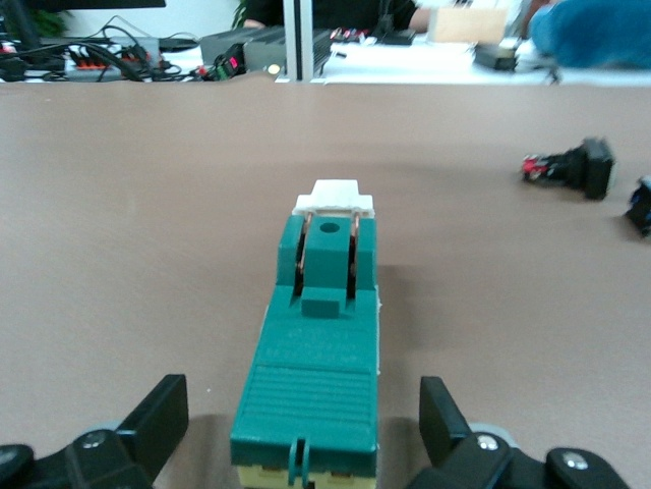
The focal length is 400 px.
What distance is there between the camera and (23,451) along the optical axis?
0.102m

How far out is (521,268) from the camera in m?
0.230

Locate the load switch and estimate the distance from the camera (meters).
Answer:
[314,367], 0.132 meters

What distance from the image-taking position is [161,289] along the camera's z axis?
0.709 feet

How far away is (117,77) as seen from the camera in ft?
2.263

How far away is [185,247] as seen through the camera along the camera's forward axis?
25.1 centimetres

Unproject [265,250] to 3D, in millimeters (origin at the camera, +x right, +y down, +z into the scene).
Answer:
(-39, 1, 247)

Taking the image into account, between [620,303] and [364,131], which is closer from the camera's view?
[620,303]

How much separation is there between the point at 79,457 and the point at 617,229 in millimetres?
315

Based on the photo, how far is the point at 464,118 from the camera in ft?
1.574

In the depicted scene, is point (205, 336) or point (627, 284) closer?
point (205, 336)

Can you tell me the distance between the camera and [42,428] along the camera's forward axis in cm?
14.9

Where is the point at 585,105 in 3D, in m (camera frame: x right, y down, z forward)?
(0.347, -0.194, 0.529)

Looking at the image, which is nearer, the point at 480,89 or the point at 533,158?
the point at 533,158

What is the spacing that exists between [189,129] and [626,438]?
454mm

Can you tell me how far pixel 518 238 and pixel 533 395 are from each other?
125 mm

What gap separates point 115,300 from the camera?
0.209 m

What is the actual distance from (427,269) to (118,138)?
1.229ft
